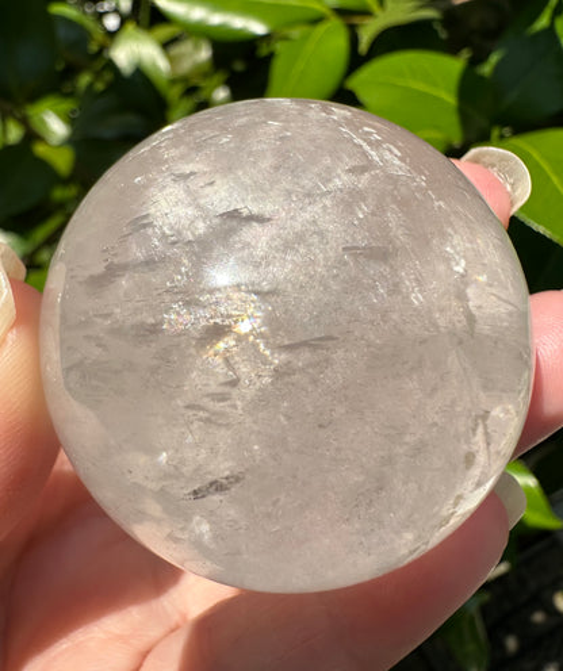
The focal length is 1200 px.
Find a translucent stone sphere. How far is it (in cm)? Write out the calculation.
Location: (286, 344)
Edges: (115, 165), (460, 522)
Size in pixels = sqrt((460 - 115)^2 + (522 - 165)^2) = 496 px
Physical size ≈ 6.9 cm
Distance = focal length * physical size / size in pixels = 1200 * 6.9 / 496 = 16.7 cm
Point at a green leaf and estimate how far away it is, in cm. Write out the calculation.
Location: (425, 95)
Edges: (355, 72), (487, 117)
Size in pixels = sqrt((487 - 355)^2 + (117 - 72)^2) = 139 px
Physical size ≈ 2.6 cm
Distance = focal length * physical size / size in pixels = 1200 * 2.6 / 139 = 22.4 cm
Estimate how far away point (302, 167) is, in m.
0.171
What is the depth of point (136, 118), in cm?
25.5
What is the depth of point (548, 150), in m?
0.204
